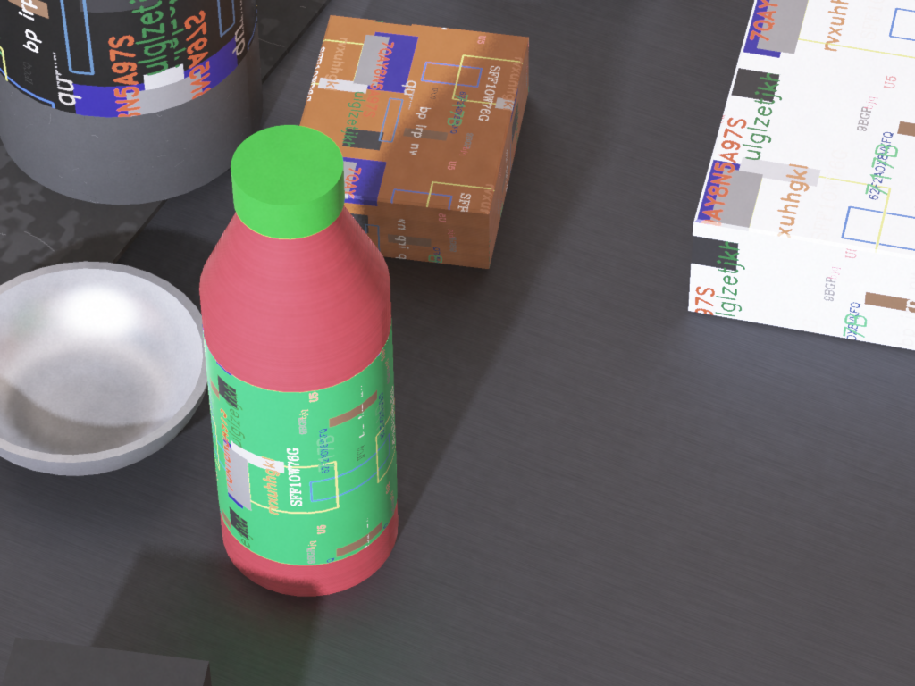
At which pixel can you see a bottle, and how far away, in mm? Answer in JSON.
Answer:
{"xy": [300, 372], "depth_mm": 976}

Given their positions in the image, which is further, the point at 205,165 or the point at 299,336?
the point at 205,165

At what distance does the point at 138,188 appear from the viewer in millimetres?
1149

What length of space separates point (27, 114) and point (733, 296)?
0.232 metres

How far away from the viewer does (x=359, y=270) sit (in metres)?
0.972

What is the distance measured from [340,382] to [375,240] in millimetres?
157

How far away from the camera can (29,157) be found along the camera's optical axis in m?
1.154

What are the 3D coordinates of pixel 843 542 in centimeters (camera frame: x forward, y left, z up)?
(106.3, -11.5, -5.9)

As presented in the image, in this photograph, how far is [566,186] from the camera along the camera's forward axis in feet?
3.809

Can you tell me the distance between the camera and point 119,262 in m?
1.140

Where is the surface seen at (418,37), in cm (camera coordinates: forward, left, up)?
(116.9, 1.3, 10.0)

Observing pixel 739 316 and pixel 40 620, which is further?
pixel 739 316

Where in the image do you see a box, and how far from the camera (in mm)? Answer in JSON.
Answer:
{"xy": [422, 132], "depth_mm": 1140}

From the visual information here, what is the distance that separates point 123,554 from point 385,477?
0.287 feet

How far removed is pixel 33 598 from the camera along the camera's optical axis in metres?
1.051

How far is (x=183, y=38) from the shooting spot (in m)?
1.108

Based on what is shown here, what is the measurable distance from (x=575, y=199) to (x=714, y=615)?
173mm

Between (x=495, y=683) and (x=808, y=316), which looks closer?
(x=495, y=683)

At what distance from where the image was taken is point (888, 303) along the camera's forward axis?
109.9 cm
